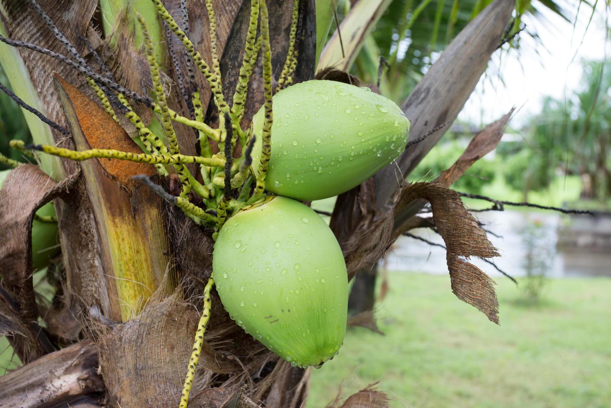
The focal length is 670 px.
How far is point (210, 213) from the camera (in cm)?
93.4
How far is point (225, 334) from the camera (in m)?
1.007
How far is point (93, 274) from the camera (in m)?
1.026
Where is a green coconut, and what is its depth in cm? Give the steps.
Location: (283, 279)
Edge pixels: (250, 208), (321, 363)
Span in the image = sqrt((321 - 250)**2 + (363 - 208)**2) = 170 px
True span ~ 21.7 cm
Distance from the camera = focal length * true span / span in the image = 670 * 21.7 / 170 = 85.5 cm
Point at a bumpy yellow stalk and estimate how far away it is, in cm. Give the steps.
Location: (121, 155)
Edge pixels: (10, 144), (224, 164)
Span in the image = sqrt((224 - 10)**2 + (164 - 144)**2) = 215 px
True span ~ 25.3 cm
Distance from the camera = focal length * true span / span in the image = 670 * 25.3 / 215 = 78.8 cm
